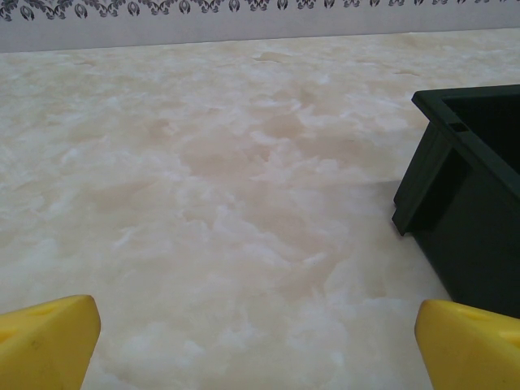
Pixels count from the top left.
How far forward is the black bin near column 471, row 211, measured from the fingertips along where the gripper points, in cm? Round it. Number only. 6
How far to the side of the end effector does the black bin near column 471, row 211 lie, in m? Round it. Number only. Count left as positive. -0.10
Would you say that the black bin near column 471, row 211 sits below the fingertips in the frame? no
